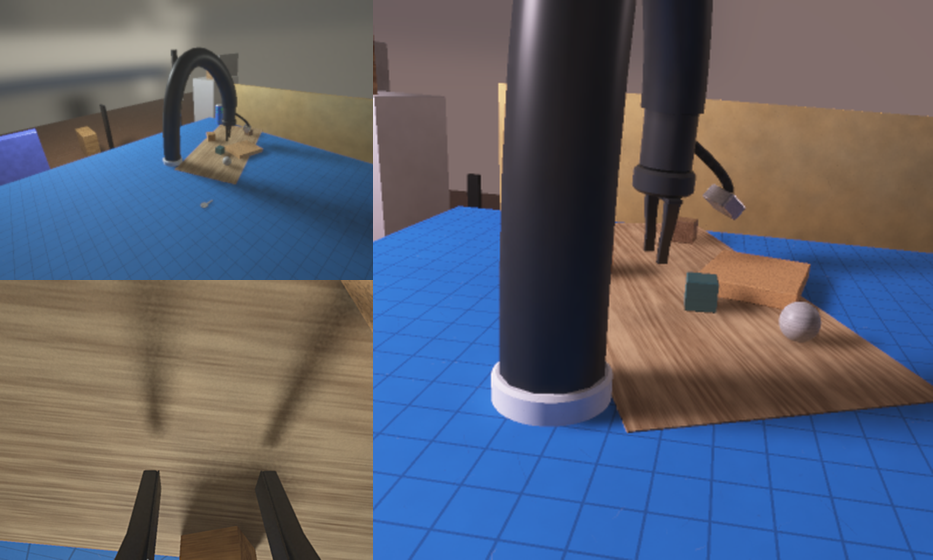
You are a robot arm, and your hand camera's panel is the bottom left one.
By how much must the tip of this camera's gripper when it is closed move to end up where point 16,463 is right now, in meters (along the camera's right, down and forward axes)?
(-0.101, -0.003, 0.019)

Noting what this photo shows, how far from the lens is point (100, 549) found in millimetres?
196

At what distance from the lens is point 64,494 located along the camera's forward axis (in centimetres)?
14.2

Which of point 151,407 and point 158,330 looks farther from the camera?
point 151,407

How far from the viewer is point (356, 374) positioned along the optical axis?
81mm

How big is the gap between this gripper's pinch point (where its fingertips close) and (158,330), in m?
0.07

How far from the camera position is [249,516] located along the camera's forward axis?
14.7 cm

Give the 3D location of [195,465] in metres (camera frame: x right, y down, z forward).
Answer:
(0.005, 0.023, 0.117)

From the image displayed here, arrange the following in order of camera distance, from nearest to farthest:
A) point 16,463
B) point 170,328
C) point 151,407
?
point 170,328, point 151,407, point 16,463

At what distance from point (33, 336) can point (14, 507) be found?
13.2cm

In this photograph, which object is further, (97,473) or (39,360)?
(97,473)

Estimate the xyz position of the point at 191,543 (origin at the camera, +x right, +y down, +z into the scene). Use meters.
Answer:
(0.003, 0.086, 0.163)

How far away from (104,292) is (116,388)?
3.3 cm

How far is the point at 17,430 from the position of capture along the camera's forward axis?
107mm

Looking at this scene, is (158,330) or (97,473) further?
(97,473)

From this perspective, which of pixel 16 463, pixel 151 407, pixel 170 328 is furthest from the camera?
pixel 16 463

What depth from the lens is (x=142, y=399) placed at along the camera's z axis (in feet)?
0.30

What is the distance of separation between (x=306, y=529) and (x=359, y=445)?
8.0cm

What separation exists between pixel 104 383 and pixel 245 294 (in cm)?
5.7

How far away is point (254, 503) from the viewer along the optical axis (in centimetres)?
13.7

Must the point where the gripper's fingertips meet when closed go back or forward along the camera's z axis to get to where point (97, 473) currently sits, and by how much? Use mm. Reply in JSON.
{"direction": "forward", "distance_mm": 21}

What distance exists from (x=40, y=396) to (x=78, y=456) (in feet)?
0.12

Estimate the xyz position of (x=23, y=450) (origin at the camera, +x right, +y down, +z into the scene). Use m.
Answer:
(-0.082, 0.015, 0.117)

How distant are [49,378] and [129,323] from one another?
0.04 meters

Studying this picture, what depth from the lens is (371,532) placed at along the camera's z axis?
0.15m

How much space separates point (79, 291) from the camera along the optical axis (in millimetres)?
68
